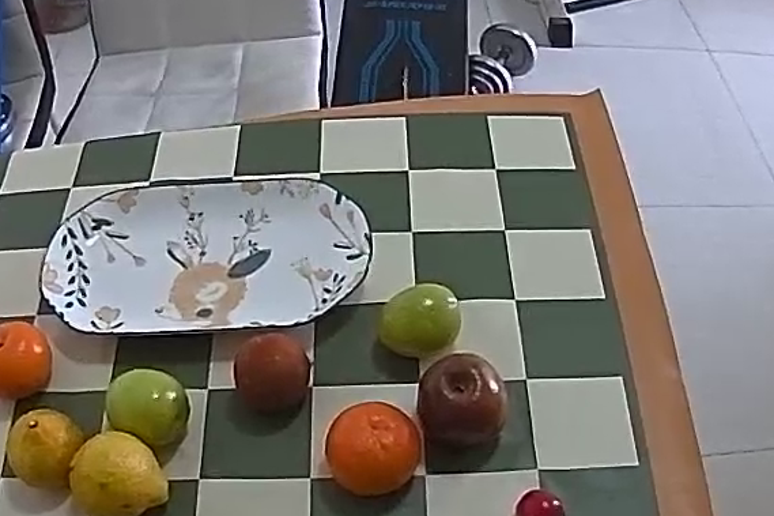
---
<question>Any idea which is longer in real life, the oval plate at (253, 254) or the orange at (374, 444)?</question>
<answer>oval plate</answer>
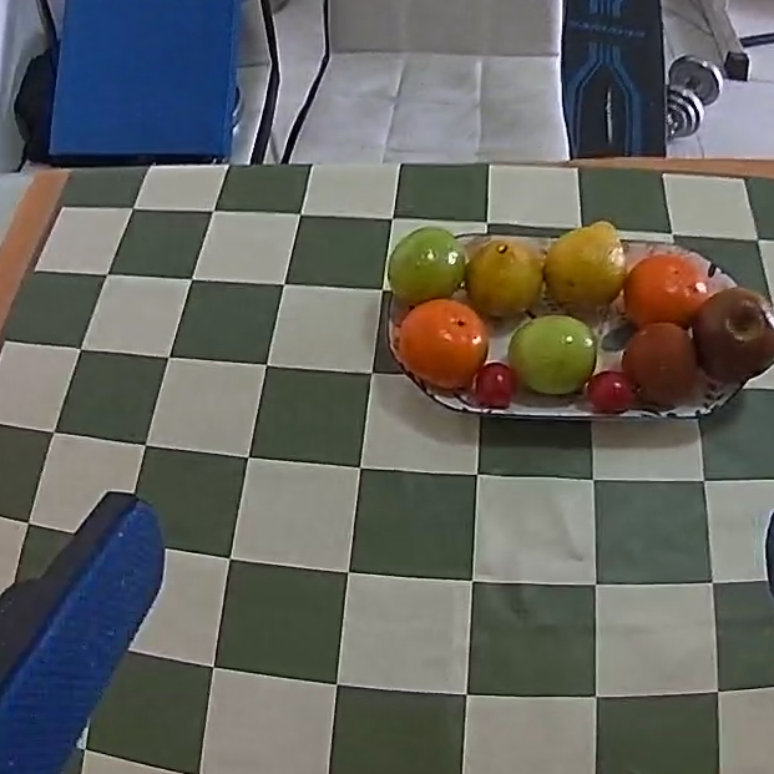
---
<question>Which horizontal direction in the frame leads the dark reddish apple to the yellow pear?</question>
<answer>left</answer>
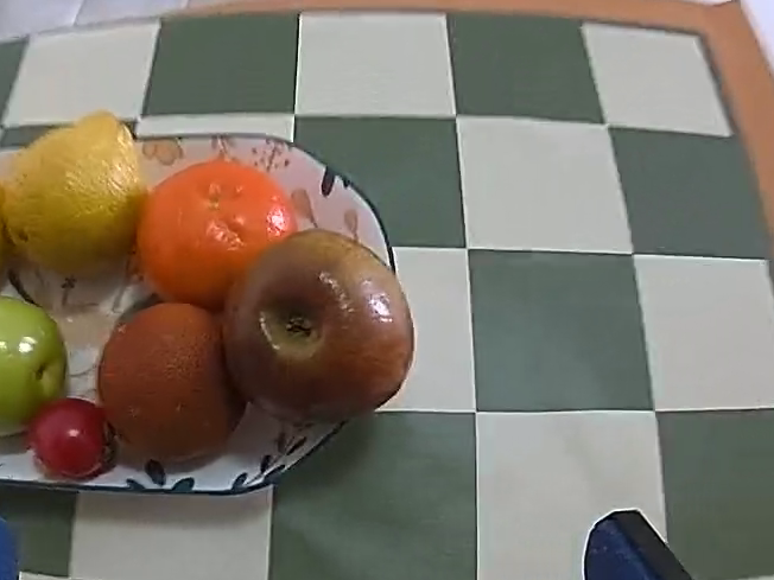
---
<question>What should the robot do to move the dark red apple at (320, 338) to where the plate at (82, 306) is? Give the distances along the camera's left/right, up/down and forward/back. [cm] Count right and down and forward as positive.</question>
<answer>[-9.9, -1.0, 9.0]</answer>
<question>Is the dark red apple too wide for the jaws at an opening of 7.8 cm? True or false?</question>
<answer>false</answer>
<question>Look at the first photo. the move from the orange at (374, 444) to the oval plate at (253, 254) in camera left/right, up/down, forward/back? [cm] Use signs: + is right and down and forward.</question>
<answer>[-10.5, -14.0, 13.7]</answer>
